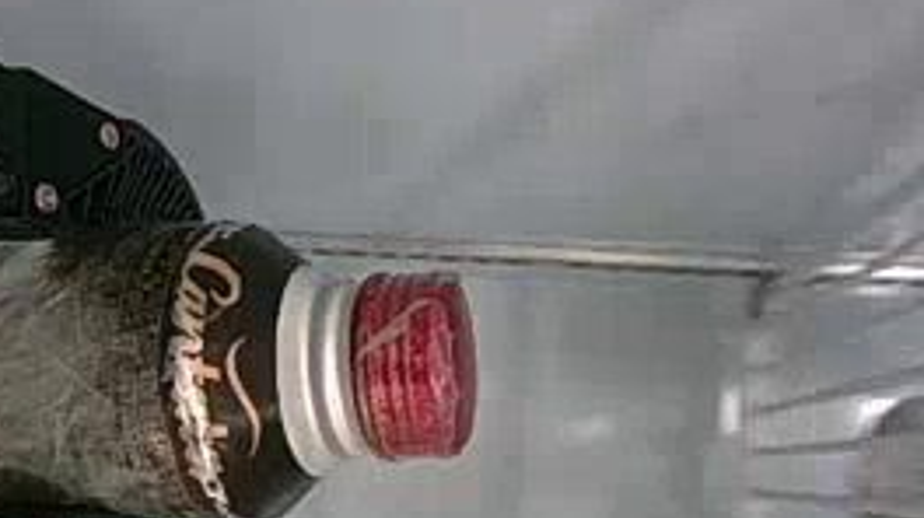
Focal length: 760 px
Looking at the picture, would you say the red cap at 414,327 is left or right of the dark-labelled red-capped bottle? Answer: right
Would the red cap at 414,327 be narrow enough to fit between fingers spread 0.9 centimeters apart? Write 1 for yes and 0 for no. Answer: 0
